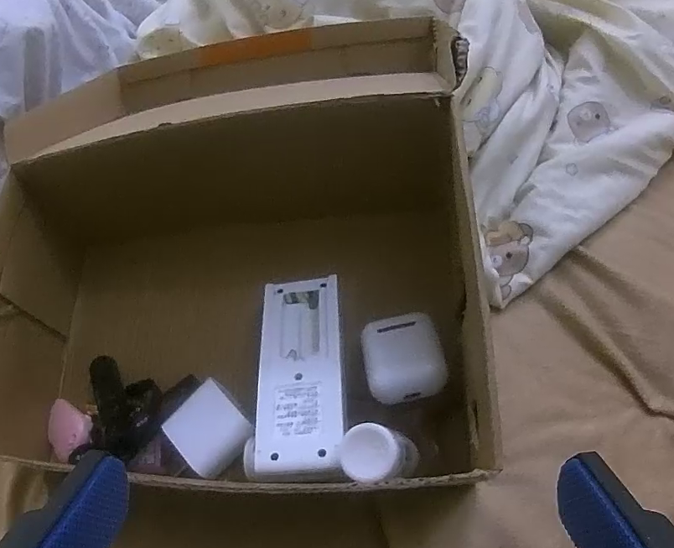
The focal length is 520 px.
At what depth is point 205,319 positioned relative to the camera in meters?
0.32

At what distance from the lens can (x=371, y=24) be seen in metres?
0.39

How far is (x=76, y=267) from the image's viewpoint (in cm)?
35.3

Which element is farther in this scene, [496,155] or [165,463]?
[496,155]

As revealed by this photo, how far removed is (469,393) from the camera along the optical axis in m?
0.24

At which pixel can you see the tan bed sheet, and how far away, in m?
(645, 484), 0.217 m

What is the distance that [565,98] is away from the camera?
0.40m

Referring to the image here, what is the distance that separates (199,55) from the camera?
0.41 m

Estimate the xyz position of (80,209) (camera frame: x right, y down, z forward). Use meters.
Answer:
(-0.179, -0.048, 0.329)

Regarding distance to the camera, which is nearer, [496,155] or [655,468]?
[655,468]

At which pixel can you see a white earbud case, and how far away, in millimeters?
[403, 358], 261 millimeters

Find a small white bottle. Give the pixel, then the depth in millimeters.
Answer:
(376, 452), 211 millimeters

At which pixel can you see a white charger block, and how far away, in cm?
(204, 430), 26.4 cm

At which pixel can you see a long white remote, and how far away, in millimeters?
(301, 375), 258 millimeters

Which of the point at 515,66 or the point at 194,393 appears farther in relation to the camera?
the point at 515,66

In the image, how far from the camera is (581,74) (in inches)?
15.69

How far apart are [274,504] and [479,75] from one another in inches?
12.53

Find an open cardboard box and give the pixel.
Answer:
[469, 316]

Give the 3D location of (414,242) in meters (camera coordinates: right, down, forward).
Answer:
(0.048, -0.020, 0.321)

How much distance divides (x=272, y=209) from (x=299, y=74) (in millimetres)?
147

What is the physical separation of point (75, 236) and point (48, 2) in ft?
1.36

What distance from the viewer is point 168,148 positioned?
0.28m

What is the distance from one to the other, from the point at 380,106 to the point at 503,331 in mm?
157
